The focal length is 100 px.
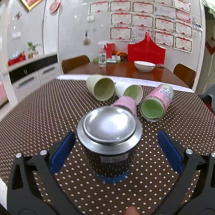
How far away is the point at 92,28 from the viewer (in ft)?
3.44

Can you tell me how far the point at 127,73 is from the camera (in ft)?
2.09

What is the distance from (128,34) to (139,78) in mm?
846

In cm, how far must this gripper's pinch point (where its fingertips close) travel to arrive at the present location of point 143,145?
10.6

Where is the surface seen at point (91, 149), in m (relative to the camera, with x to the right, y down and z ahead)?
(-0.013, 0.034, 0.078)

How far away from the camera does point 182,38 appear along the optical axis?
2.645 feet

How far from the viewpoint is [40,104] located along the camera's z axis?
0.33m

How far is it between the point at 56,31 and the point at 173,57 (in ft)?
5.78

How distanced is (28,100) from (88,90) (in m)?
0.29

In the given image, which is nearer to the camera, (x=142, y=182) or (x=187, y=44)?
(x=142, y=182)

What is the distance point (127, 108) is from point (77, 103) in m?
0.20

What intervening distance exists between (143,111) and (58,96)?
321 millimetres

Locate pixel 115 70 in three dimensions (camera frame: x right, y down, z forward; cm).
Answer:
(5.6, -25.9, 68.7)

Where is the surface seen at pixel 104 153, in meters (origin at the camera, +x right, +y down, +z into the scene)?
(-0.003, 0.037, 0.075)

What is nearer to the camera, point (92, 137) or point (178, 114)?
point (92, 137)

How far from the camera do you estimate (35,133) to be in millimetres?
217

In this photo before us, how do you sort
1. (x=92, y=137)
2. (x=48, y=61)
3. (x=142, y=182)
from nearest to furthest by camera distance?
(x=92, y=137), (x=142, y=182), (x=48, y=61)

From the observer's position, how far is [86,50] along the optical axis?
4.092 feet

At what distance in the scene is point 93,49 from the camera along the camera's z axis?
1.22 m

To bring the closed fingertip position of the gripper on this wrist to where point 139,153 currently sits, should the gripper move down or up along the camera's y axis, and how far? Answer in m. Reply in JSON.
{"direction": "down", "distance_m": 0.063}

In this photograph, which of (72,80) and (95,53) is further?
(95,53)

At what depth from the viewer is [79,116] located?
0.28m

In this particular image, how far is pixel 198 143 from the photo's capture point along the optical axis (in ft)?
0.56

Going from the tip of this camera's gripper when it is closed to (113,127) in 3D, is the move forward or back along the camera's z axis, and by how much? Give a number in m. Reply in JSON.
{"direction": "back", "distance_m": 0.042}

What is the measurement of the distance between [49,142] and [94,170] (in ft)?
0.49

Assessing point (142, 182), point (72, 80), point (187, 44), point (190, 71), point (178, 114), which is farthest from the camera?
point (187, 44)

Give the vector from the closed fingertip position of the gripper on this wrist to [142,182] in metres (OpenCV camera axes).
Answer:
(0.042, 0.099, 0.001)
